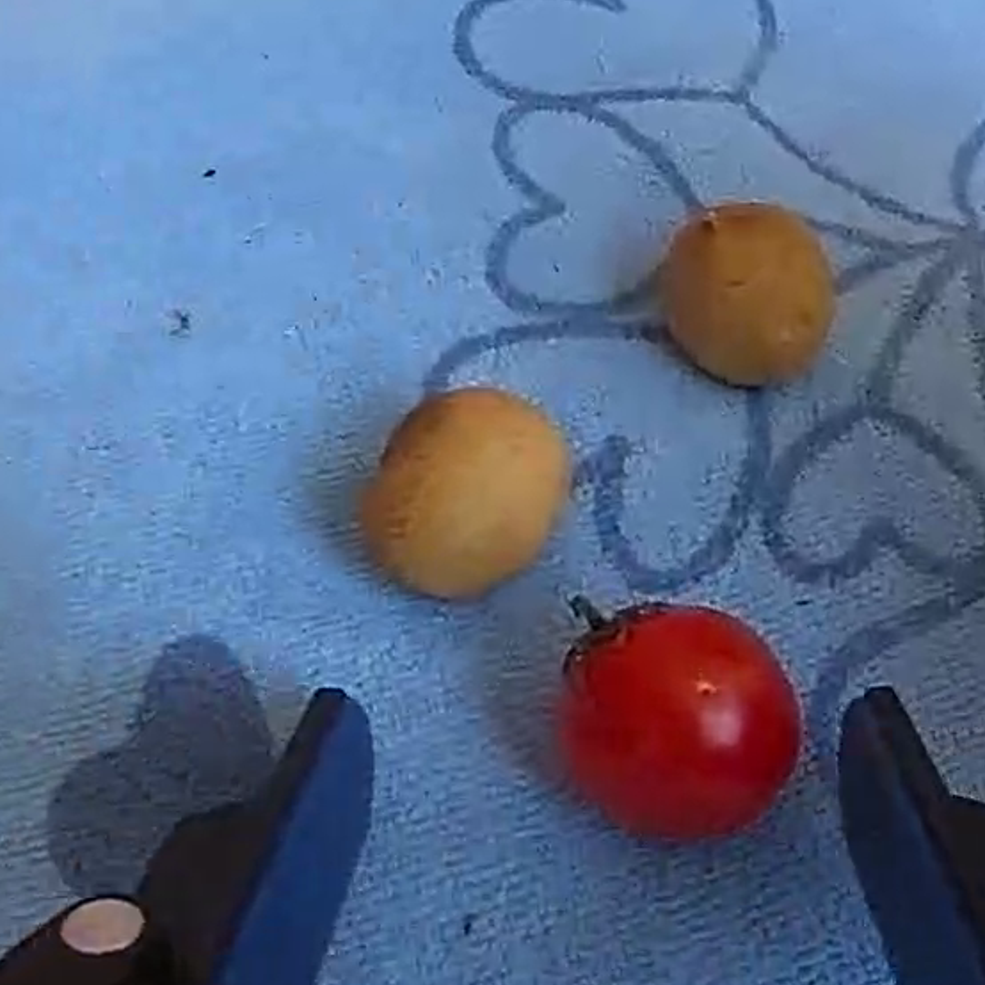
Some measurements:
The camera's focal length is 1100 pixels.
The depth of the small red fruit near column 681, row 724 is 11.1 centimeters.
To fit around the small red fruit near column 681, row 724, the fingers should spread 2.6 centimeters.
